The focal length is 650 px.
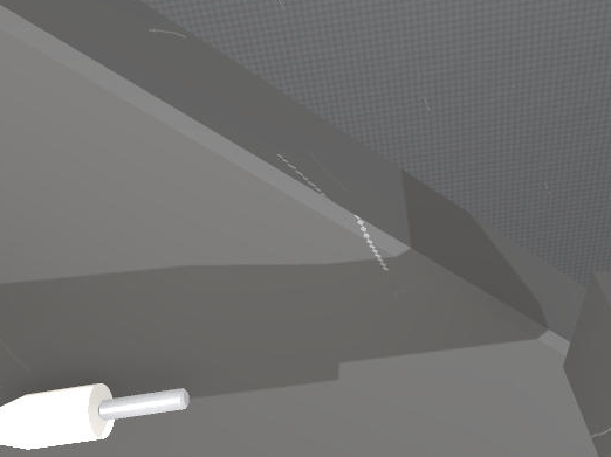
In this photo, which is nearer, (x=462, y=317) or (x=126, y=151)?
(x=126, y=151)

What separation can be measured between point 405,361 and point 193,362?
0.139ft

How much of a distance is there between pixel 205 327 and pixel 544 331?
0.066 meters

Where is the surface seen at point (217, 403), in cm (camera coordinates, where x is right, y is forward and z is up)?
(-1.9, 14.0, -3.7)

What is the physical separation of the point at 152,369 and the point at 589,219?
129.2 centimetres

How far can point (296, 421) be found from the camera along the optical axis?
0.471 feet

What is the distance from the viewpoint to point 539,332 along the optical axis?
126 mm

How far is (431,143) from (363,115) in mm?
138

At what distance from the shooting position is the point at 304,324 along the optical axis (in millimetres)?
124

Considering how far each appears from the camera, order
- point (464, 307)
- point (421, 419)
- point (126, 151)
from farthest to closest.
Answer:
point (421, 419), point (464, 307), point (126, 151)

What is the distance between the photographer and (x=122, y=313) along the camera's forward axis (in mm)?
123

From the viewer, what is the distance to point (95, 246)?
0.368ft

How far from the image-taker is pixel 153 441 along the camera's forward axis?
0.489ft

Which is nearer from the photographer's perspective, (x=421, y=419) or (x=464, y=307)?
(x=464, y=307)

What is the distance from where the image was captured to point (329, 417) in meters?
0.143

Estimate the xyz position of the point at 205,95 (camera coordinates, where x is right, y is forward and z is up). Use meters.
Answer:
(-0.016, 0.105, 0.022)

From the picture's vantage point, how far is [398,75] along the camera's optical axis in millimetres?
1092

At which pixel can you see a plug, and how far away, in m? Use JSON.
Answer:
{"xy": [73, 415], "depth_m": 0.128}
